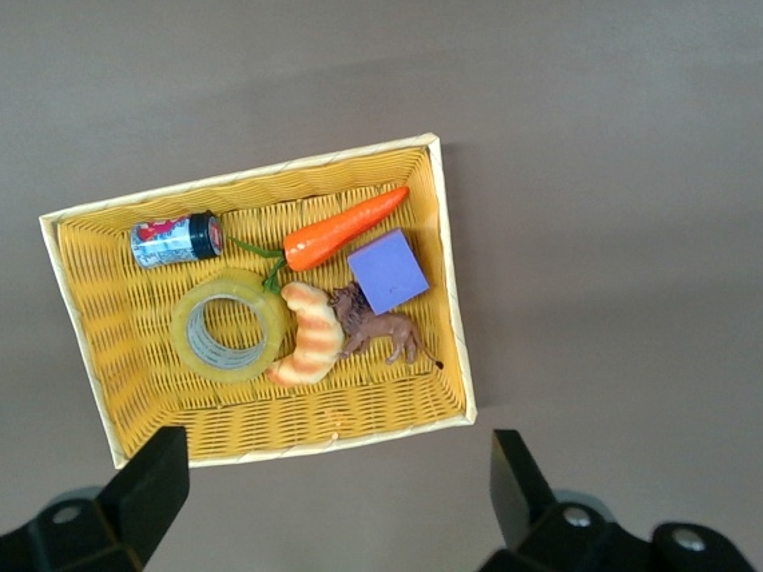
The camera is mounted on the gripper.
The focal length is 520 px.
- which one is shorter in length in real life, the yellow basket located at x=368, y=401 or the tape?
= tape
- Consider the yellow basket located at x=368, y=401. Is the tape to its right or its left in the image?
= left
